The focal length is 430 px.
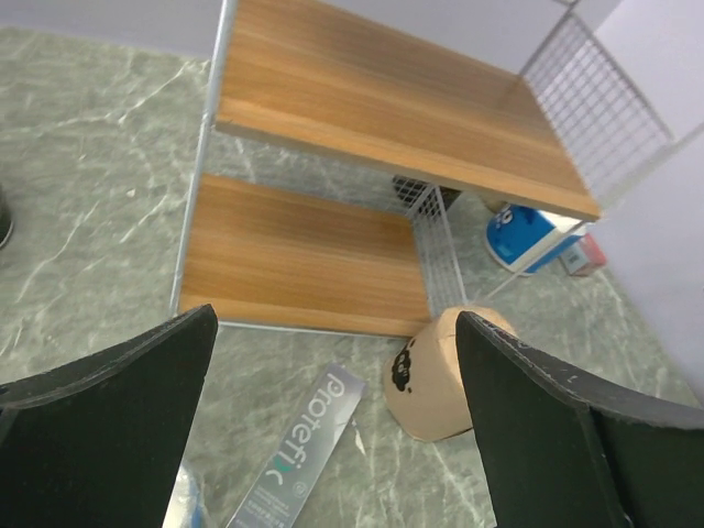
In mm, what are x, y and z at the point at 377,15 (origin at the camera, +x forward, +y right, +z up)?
(704, 45, 414)

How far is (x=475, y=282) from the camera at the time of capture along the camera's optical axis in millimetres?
623

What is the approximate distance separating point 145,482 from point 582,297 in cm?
74.7

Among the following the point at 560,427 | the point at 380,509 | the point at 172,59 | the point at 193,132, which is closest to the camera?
the point at 560,427

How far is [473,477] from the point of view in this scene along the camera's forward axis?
45.3 cm

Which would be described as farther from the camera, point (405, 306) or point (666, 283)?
point (666, 283)

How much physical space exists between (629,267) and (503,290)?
34.0cm

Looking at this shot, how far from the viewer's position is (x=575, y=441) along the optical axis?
7.0cm

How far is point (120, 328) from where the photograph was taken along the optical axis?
394 millimetres

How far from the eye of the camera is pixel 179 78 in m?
0.611

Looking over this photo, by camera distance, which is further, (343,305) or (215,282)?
(343,305)

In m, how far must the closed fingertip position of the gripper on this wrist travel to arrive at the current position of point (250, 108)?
0.156

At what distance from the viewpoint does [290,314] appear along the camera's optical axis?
0.459 metres

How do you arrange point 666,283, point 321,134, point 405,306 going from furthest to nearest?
point 666,283 > point 405,306 > point 321,134

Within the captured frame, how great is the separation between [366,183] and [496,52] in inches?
17.52

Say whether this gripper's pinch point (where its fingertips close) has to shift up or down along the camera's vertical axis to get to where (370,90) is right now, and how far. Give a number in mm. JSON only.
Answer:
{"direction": "up", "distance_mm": 144}

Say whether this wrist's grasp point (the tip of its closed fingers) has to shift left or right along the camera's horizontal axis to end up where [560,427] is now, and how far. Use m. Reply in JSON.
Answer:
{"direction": "right", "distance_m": 0.043}

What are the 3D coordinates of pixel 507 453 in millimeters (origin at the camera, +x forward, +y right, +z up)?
(99, 36, -43)

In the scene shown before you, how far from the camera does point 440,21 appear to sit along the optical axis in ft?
2.458

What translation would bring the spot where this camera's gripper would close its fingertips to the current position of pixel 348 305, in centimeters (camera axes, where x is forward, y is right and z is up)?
(34.5, 0.3, -2.6)

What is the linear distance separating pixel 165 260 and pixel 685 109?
2.776 ft

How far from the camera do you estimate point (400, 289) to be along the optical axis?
0.539 metres

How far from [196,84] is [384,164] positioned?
471 mm

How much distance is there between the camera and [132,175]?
0.490 m

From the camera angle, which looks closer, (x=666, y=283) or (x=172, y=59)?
(x=172, y=59)

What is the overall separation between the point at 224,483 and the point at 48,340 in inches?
7.63

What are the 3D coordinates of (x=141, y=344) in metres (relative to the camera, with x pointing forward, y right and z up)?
(0.105, -0.051, -0.019)
